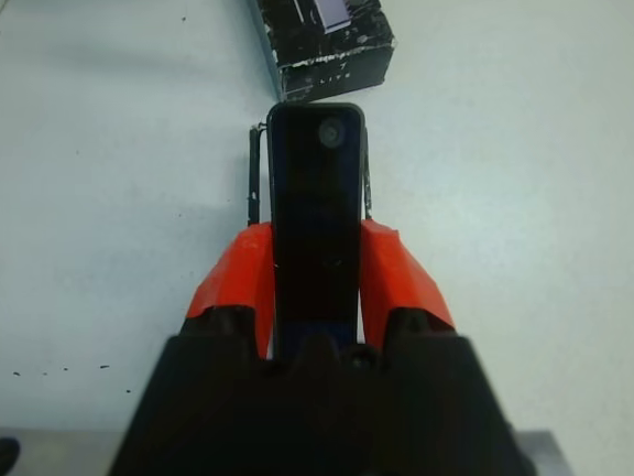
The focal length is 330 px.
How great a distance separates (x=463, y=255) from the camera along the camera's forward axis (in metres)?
0.153

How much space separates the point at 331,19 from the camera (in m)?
0.150

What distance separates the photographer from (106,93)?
0.525 ft

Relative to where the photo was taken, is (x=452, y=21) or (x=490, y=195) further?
(x=452, y=21)

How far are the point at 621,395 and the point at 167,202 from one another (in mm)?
224

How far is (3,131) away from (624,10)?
34.5cm

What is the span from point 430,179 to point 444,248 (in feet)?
0.113

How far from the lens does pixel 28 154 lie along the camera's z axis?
0.491 ft

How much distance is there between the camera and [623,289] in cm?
15.5

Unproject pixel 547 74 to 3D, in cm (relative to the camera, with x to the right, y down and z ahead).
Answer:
(12.4, -8.8, 18.1)

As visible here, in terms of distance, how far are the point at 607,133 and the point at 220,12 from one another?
211 mm

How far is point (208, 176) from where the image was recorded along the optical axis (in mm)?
154

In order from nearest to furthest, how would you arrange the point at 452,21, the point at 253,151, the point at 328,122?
the point at 328,122 < the point at 253,151 < the point at 452,21

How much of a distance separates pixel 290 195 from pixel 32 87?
0.149 metres

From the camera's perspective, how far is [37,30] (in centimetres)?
16.6

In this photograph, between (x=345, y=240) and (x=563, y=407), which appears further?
(x=563, y=407)

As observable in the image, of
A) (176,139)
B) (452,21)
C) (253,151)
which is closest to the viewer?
(253,151)

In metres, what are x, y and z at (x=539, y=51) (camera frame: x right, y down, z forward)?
(0.121, -0.102, 0.184)

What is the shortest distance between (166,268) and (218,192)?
0.041 m

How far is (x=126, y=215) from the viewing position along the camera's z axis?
14.6 centimetres

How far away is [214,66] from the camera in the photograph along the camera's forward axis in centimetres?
16.8

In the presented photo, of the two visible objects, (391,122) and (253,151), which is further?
(391,122)

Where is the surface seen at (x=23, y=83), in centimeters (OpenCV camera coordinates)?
(-14.1, -7.4, 15.8)
